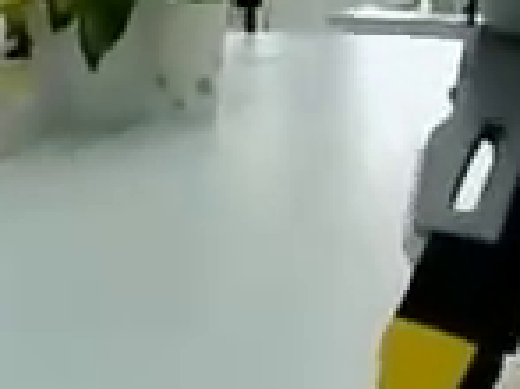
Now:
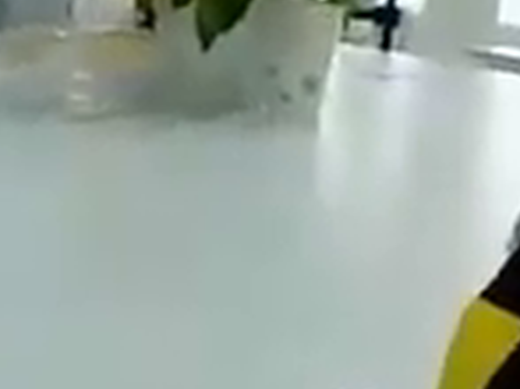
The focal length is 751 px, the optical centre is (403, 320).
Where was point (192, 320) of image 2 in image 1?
[178, 382]
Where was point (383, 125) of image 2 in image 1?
[268, 109]
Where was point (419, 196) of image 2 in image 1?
[351, 189]
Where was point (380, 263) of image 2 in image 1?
[345, 275]
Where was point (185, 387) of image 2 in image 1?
out of view
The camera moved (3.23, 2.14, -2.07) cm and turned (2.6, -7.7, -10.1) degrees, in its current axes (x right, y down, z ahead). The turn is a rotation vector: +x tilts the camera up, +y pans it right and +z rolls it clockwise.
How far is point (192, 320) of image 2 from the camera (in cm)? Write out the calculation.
In image 1: (178, 382)
Lens distortion: too large to triangulate
Depth ≈ 27.0 cm
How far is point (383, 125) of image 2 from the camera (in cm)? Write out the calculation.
In image 1: (268, 109)
Lens distortion: too large to triangulate
Depth ≈ 73.1 cm
